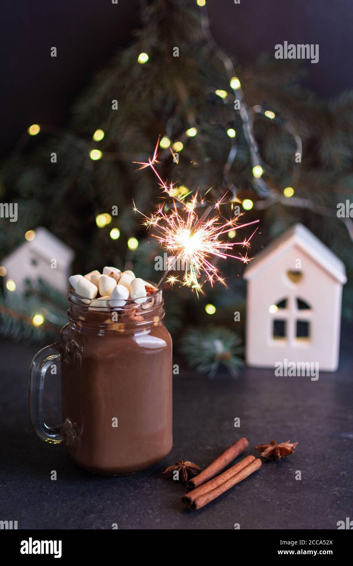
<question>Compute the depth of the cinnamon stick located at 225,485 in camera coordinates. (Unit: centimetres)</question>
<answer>Close to 65.7 centimetres.</answer>
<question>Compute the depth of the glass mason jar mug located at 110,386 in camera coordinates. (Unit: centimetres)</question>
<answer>Close to 64.6 centimetres.</answer>
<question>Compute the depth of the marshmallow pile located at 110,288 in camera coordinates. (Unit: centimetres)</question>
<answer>Close to 65.7 centimetres.</answer>
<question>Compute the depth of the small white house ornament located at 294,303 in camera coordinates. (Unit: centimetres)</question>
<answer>Close to 86.6 centimetres.</answer>
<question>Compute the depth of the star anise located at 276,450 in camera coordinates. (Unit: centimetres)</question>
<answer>Close to 69.8 centimetres.</answer>
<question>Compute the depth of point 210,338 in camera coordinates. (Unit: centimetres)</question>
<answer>Close to 89.2 centimetres.</answer>
